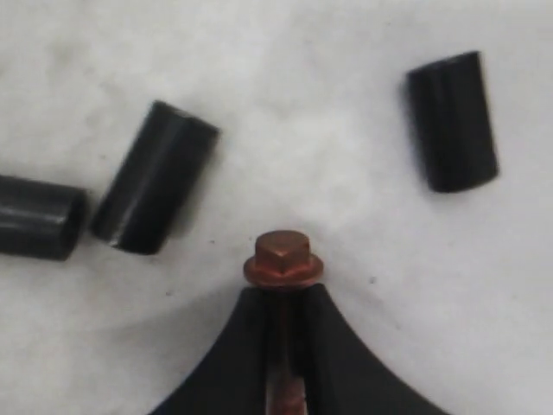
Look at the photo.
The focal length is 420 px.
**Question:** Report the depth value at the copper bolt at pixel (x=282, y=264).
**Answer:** It's roughly 3.9 in from the lens.

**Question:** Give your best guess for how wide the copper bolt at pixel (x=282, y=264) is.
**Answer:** Close to 0.7 in.

